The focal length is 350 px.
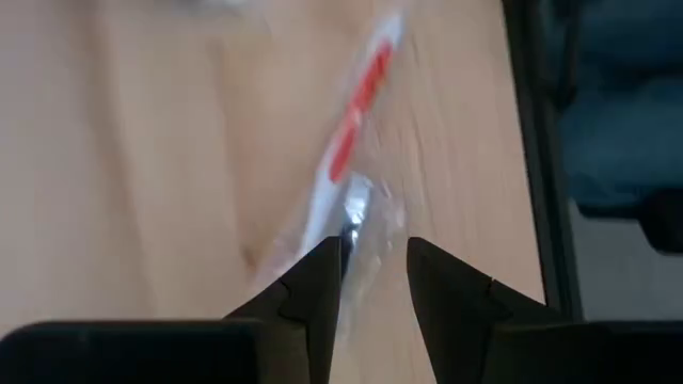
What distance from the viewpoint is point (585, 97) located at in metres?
0.178

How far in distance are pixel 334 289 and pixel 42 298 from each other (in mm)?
148

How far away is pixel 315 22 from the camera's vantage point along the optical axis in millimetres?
167

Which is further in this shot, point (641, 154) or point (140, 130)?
point (641, 154)

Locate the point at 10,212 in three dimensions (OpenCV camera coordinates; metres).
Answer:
(-0.148, 0.008, 0.151)

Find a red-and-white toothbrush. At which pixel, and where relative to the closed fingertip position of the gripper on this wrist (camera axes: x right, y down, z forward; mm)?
(347,144), offset (-9, -43, 54)

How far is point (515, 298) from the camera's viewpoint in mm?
65

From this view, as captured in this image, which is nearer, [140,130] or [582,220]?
[140,130]

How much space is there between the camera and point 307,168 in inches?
6.58

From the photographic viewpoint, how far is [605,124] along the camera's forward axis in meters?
0.179

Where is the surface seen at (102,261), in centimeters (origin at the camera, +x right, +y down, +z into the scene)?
(-11.0, 3.0, 15.6)

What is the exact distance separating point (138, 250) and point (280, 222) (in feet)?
0.216

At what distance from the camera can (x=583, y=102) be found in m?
0.178

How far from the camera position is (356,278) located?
170 millimetres

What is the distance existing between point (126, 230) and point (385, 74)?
0.468 ft

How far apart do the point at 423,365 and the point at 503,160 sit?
0.370ft

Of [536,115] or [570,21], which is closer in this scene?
[570,21]

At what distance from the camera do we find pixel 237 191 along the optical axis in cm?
16.3
